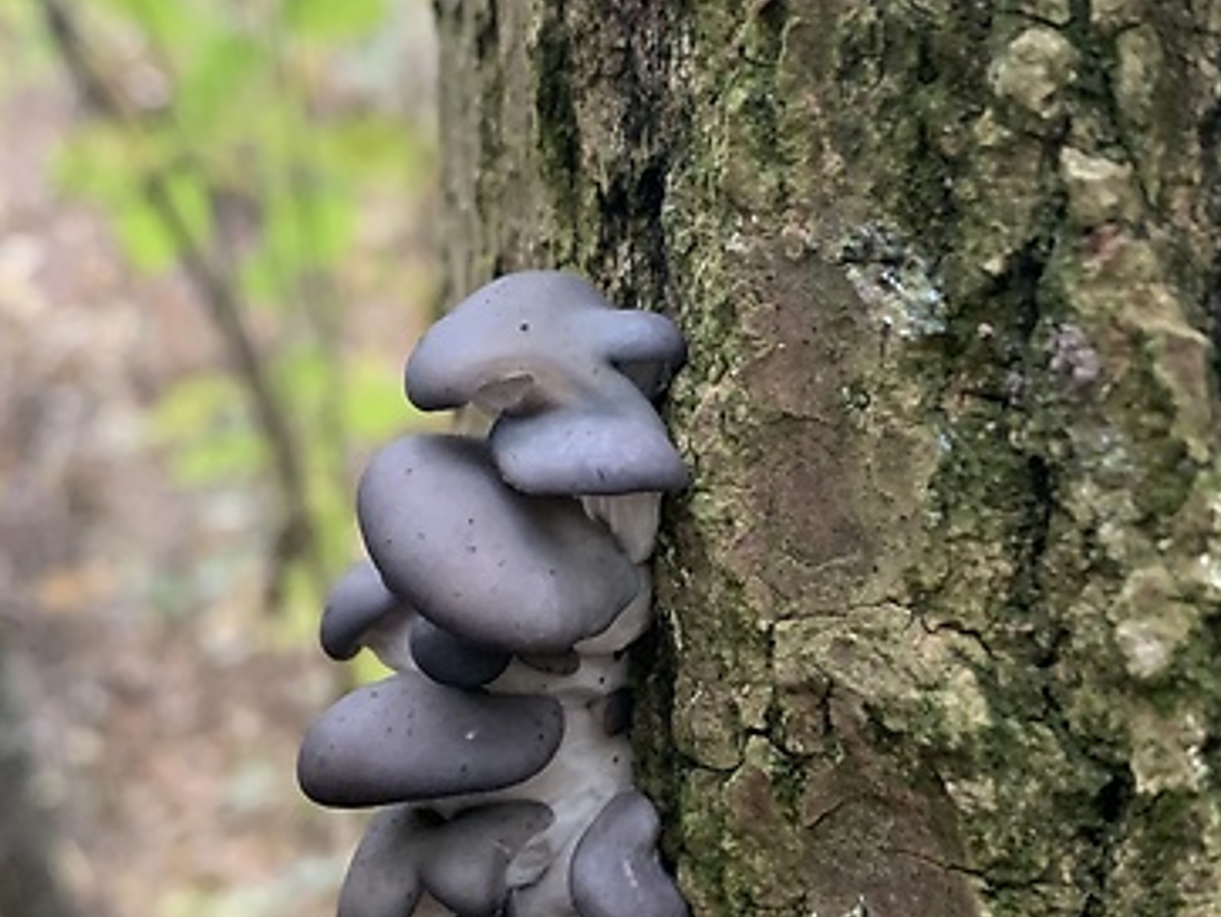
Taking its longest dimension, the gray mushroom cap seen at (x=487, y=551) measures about 4.3 cm.
